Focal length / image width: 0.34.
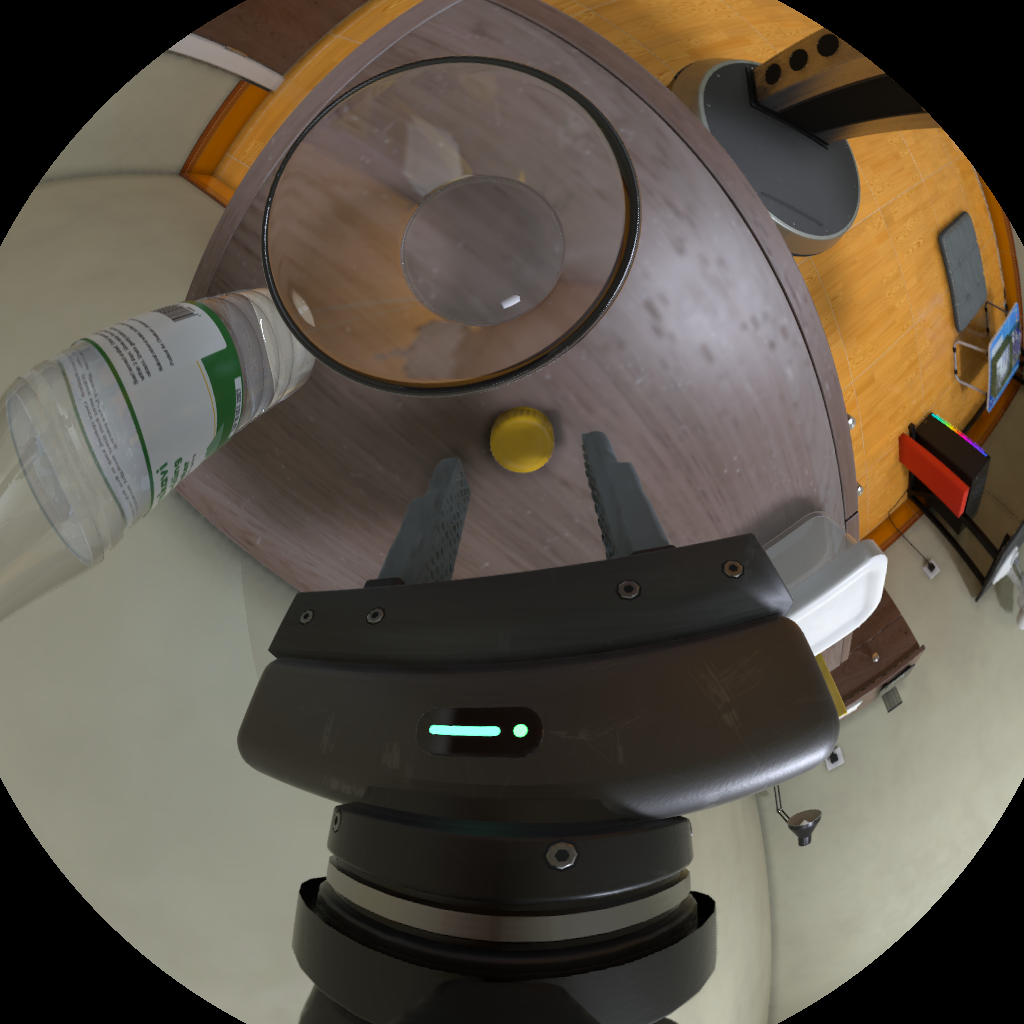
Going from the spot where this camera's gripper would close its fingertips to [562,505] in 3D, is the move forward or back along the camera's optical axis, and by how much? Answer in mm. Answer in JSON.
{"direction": "forward", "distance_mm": 47}

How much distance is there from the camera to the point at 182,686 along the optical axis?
0.478 ft

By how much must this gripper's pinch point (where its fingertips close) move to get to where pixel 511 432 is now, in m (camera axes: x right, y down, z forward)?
(-0.005, -0.016, 0.008)

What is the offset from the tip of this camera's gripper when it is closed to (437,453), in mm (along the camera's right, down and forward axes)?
(-45, -10, 30)

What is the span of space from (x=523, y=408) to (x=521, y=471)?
0.031 m

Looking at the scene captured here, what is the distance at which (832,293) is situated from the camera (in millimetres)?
606

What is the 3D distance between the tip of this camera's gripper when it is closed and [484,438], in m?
0.035

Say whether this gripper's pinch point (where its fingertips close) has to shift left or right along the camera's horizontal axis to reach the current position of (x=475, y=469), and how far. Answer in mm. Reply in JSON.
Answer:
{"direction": "left", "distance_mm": 25}

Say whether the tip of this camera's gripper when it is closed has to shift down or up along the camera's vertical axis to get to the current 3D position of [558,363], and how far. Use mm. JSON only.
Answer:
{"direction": "up", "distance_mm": 48}

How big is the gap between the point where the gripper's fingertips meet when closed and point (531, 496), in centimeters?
4.6

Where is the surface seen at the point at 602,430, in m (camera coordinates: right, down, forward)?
(0.046, -0.041, 0.169)

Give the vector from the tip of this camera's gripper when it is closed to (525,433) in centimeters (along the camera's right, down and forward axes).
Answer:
(0.1, -1.5, 0.8)

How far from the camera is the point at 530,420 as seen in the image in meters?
0.155

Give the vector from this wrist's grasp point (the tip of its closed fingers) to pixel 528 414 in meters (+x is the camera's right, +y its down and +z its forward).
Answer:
(0.003, -0.024, 0.005)

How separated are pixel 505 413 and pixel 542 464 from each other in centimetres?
3.1

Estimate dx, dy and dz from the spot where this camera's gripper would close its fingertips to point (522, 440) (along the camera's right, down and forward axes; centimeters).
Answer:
(0.0, -1.3, 1.0)

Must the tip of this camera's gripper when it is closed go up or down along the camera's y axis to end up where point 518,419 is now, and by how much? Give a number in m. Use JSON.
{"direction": "up", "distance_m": 0.021}

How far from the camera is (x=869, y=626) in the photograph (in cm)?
73.4

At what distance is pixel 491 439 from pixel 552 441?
29 mm

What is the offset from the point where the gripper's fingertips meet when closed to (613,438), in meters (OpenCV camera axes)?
(0.047, -0.017, 0.020)
